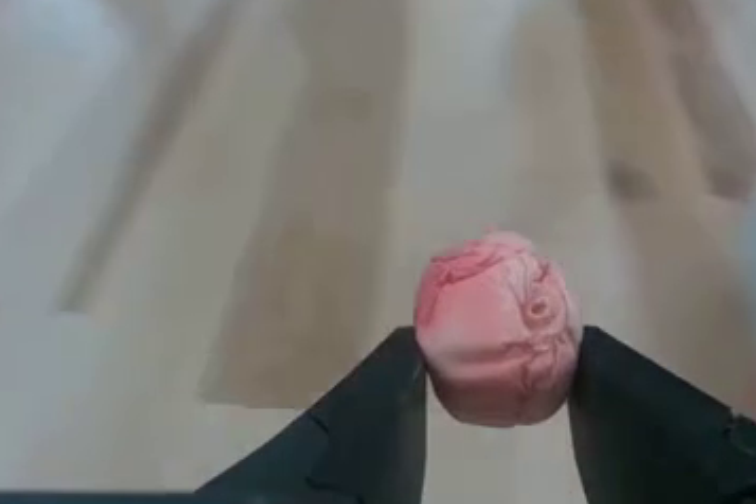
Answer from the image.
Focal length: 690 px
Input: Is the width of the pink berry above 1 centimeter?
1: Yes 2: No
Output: 1
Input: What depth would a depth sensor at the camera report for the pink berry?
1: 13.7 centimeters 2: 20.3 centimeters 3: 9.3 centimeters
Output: 3
